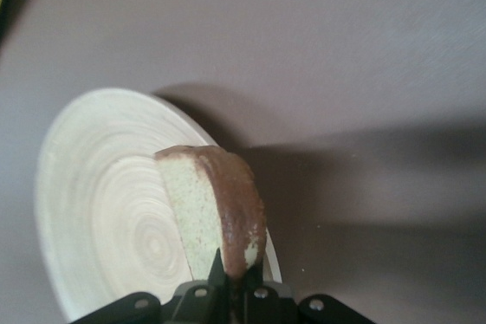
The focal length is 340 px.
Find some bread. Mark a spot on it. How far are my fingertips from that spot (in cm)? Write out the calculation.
Where the fingertips would meet: pixel (241, 269), depth ~ 16.4 cm
Bread: pixel (216, 203), depth ~ 14.0 cm
Ahead = object depth - fingertip depth = 14.0 - 16.4 = -2.4 cm
Right of the fingertips ~ -0.9 cm
Down from the fingertips ~ -3.7 cm
Distance = sqrt(ahead**2 + right**2 + down**2) = sqrt((-2.4)**2 + (-0.9)**2 + (-3.7)**2) = 4.5 cm
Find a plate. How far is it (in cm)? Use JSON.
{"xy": [110, 241], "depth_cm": 35.2}
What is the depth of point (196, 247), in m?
0.174
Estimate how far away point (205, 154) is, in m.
0.152
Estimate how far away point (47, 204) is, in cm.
36.3
